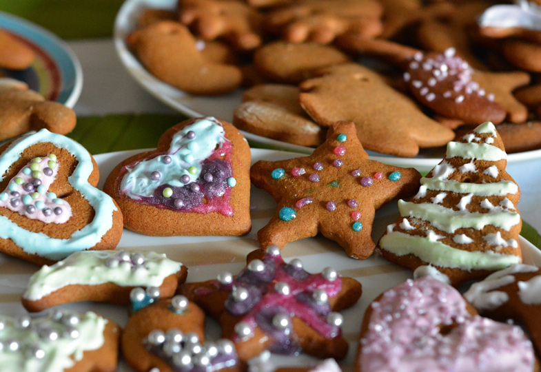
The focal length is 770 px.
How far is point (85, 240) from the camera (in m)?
0.298
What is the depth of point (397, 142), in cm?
36.2
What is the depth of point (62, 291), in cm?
28.1
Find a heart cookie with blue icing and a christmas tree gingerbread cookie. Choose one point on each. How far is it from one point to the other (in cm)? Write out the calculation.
Heart cookie with blue icing: pixel (187, 182), depth ≈ 31.8 cm
Christmas tree gingerbread cookie: pixel (461, 214), depth ≈ 29.8 cm
Gap in the image plane ≈ 10.9 cm
Depth gap = 31.8 - 29.8 = 2.0 cm
Total distance = √(gap in the image plane² + depth gap²) = √(10.9² + 2.0²) = 11.1 cm
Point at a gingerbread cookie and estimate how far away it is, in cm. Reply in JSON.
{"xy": [279, 307], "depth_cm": 27.2}
